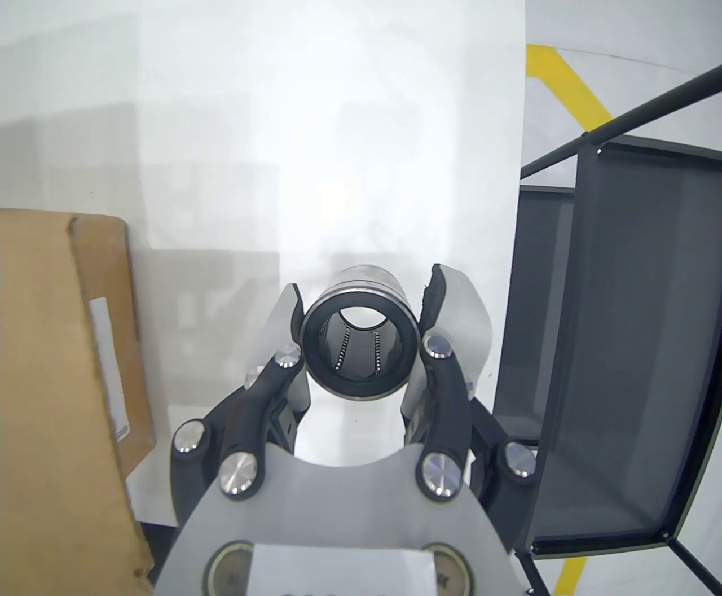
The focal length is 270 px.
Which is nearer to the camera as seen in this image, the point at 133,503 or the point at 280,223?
the point at 280,223

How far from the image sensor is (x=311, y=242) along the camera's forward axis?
0.757ft

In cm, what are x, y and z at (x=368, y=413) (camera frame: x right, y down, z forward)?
(1.4, 12.1, 25.8)

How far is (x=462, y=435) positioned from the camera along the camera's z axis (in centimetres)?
6.6

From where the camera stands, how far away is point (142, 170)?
0.223 m

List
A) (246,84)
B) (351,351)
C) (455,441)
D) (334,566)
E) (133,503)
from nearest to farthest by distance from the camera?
(334,566) → (455,441) → (351,351) → (246,84) → (133,503)

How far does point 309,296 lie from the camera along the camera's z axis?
0.239 metres

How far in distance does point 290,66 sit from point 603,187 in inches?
19.75

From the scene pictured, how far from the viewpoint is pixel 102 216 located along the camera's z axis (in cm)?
20.9

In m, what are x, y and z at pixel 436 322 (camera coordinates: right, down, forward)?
(0.029, 0.012, 0.095)

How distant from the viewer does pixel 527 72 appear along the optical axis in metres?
0.763

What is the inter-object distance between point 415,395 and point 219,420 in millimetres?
62

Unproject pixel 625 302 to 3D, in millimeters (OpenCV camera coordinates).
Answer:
(458, 24, 421)

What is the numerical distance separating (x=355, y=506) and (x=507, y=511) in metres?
0.039

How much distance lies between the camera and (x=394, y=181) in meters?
0.220

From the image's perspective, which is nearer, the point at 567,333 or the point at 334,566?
the point at 334,566

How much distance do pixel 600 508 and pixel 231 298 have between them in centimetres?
78.4

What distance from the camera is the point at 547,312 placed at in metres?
0.762

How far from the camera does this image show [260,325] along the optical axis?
0.804ft

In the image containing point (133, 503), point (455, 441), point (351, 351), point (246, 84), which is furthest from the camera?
point (133, 503)

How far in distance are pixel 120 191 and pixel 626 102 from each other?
4.290 feet

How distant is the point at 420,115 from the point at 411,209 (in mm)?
74

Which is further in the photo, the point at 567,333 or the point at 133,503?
the point at 567,333
